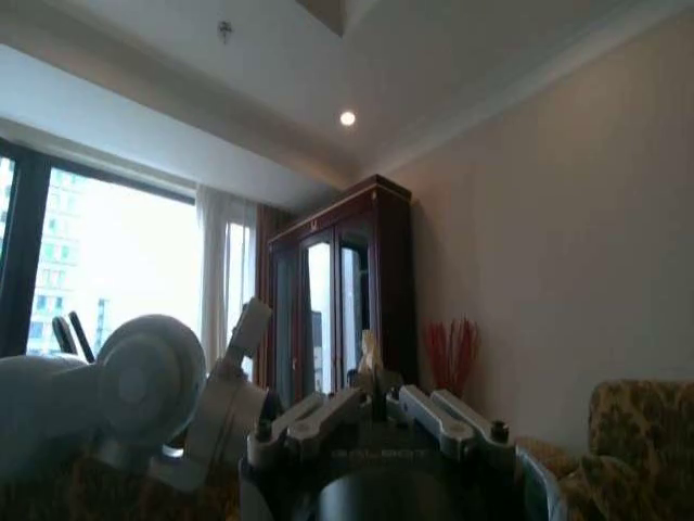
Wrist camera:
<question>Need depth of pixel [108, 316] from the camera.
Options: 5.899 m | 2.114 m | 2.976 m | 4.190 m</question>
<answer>2.976 m</answer>
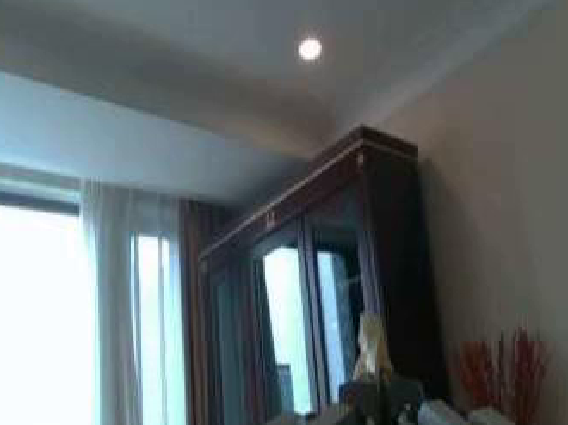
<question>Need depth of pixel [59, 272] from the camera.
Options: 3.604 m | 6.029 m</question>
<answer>3.604 m</answer>
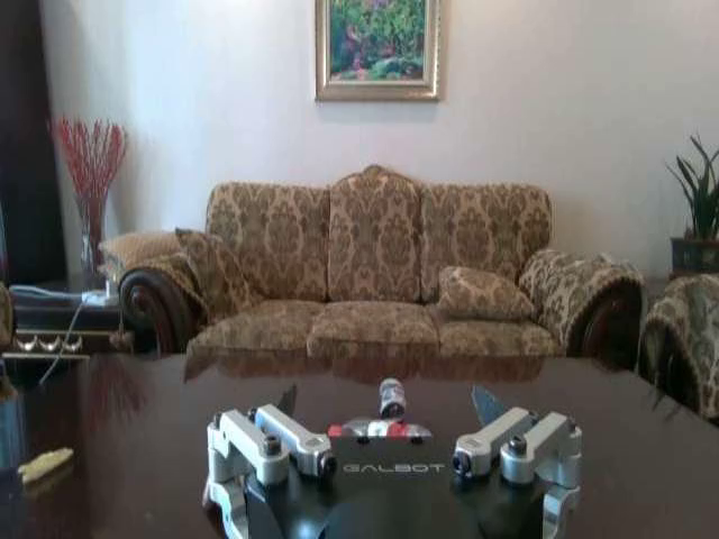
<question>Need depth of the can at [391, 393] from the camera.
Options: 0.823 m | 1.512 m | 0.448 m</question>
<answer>0.823 m</answer>
